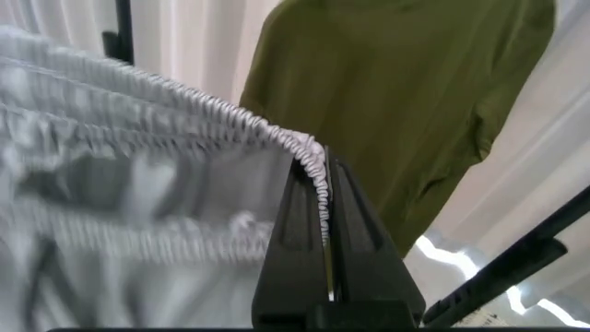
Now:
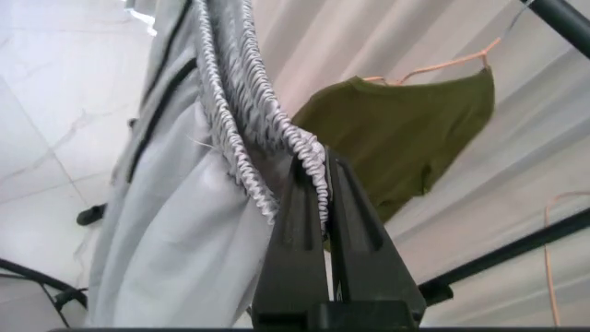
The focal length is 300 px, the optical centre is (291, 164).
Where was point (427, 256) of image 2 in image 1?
[465, 201]
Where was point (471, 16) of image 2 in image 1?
out of view
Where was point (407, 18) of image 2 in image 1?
out of view
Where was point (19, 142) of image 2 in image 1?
out of view
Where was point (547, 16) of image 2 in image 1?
out of view
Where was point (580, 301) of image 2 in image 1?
out of view
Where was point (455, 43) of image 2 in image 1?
out of view
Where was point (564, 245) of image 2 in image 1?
out of view
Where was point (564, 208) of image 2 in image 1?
out of view
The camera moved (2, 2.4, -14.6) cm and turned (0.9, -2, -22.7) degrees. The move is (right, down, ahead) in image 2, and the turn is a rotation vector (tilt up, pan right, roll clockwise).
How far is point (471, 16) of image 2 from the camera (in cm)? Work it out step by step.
Same point in image 1: out of view, so can't triangulate
Estimated depth ≈ 91.3 cm
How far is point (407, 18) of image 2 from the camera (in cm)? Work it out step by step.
Same point in image 1: out of view, so can't triangulate
Estimated depth ≈ 103.4 cm
